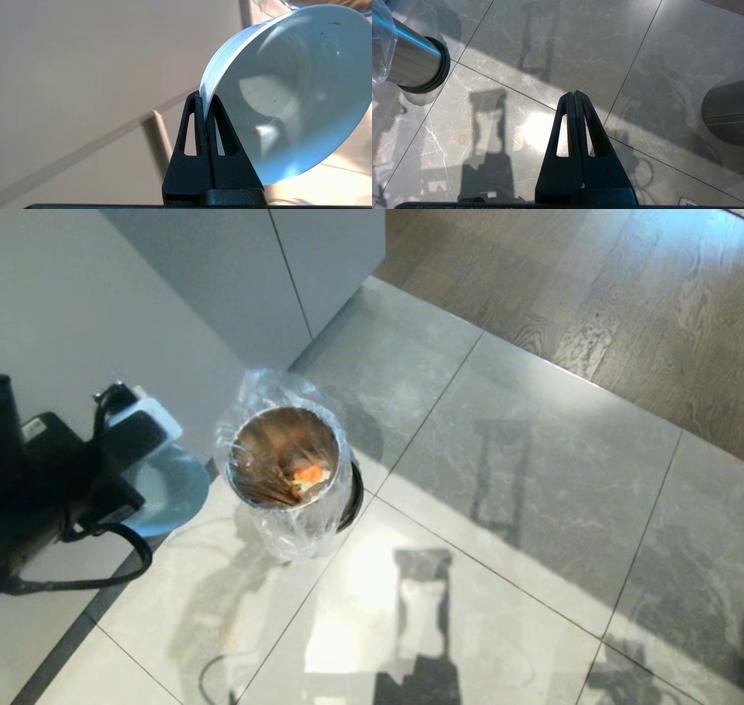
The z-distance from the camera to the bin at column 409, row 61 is 55 cm.
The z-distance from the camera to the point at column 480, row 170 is 64 cm.
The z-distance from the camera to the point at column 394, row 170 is 66 cm.
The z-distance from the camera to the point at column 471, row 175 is 63 cm.
